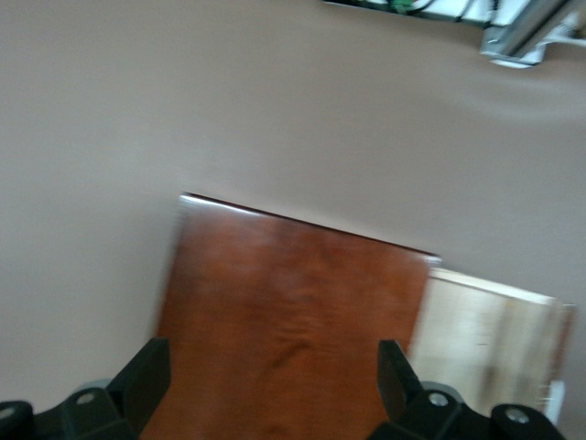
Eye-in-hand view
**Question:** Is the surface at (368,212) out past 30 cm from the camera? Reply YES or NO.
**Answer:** YES.

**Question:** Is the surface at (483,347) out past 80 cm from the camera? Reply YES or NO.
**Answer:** NO.

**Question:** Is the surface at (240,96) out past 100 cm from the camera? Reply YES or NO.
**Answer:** NO.

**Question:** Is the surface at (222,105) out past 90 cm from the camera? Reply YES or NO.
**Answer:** NO.

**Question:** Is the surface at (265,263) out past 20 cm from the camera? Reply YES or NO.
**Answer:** YES.

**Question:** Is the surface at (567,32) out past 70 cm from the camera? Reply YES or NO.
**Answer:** NO.

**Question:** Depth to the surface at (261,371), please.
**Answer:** That's 35 cm.

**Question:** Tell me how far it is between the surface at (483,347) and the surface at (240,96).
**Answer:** Looks like 54 cm.

